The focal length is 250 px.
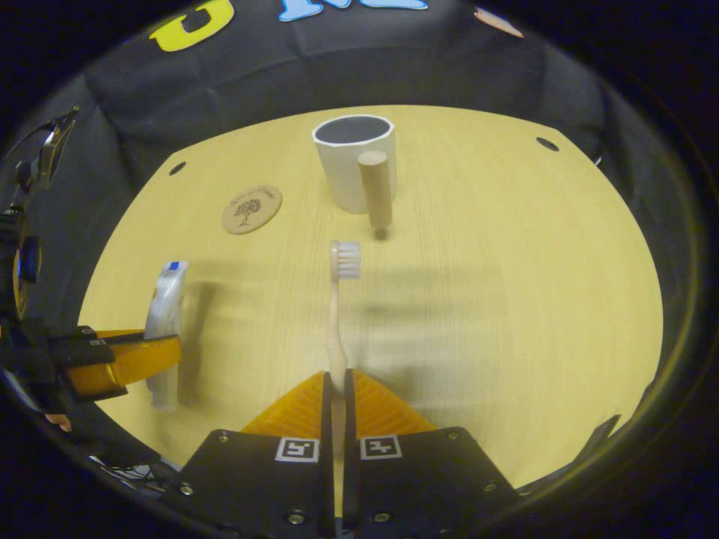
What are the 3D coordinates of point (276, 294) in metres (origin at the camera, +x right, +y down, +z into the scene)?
(-0.079, 0.027, 0.218)

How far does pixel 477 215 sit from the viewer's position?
0.783ft

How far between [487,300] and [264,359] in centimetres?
20.8

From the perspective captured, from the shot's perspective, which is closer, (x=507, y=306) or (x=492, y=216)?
(x=507, y=306)

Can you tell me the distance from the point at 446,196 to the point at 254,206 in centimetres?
24.0

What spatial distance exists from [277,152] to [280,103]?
1.043ft

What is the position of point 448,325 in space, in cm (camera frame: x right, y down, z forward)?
(7.5, 5.2, 18.6)

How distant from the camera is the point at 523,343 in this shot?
16.7 cm

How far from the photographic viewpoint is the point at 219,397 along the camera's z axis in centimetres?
16.8

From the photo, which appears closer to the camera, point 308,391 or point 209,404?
point 308,391

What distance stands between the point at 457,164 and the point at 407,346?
27.8cm

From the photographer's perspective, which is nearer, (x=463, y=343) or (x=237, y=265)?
(x=463, y=343)

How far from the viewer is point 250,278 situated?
230 mm

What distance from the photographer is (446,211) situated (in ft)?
0.807

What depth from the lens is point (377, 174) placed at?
0.519ft

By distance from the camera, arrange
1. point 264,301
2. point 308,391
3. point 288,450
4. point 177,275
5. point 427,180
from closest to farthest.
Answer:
point 288,450 → point 308,391 → point 177,275 → point 264,301 → point 427,180

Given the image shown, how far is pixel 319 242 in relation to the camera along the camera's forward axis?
0.243 metres

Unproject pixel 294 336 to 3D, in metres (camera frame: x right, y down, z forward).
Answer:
(-0.056, 0.066, 0.196)

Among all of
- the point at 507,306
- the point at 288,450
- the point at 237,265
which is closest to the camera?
the point at 288,450

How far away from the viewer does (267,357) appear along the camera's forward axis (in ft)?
0.615

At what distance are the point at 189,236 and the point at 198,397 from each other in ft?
0.804

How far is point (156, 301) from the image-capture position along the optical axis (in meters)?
0.143

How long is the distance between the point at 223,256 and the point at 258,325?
11.2 centimetres
